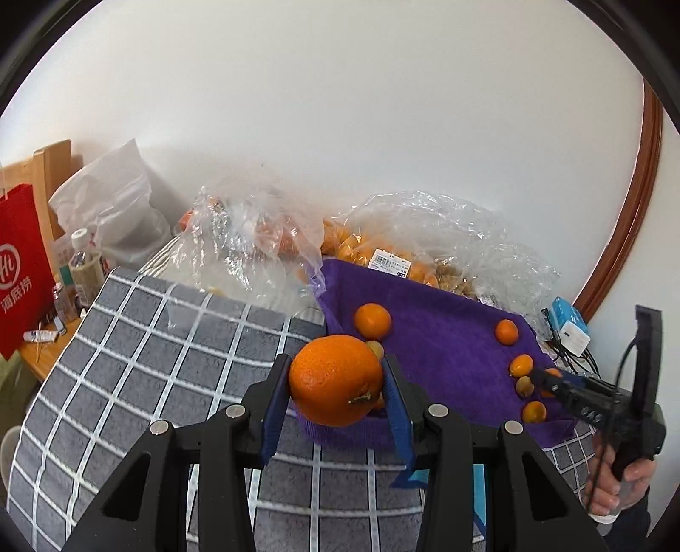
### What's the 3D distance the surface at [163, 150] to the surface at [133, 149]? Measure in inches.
4.9 inches

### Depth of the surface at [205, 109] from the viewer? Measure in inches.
13.2 inches

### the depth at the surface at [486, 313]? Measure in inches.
13.6 inches

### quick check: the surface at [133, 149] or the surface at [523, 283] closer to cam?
The surface at [133, 149]

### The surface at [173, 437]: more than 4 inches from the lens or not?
No

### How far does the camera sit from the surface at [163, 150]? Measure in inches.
14.7 inches

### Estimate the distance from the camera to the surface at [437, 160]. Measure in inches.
15.0 inches

